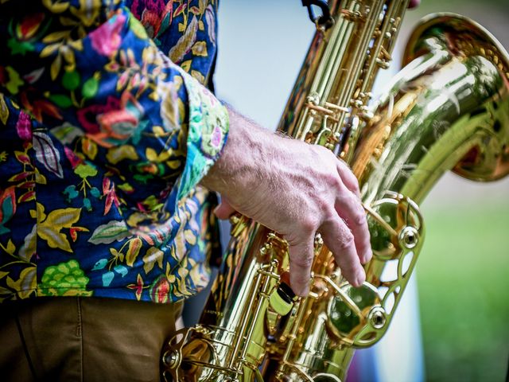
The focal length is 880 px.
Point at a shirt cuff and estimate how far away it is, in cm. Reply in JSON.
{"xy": [202, 134], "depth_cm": 90.6}
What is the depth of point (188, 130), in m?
0.895
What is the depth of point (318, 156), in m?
1.032
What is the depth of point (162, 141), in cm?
88.2
